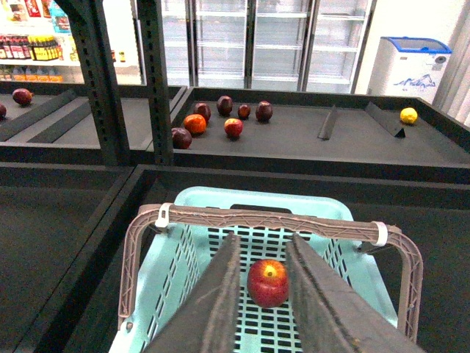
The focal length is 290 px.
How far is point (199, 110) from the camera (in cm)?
126.4
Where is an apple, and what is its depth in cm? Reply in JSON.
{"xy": [268, 282], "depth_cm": 44.5}
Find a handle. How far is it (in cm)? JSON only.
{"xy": [272, 218], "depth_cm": 28.1}
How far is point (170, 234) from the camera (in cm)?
41.6
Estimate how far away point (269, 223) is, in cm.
28.3
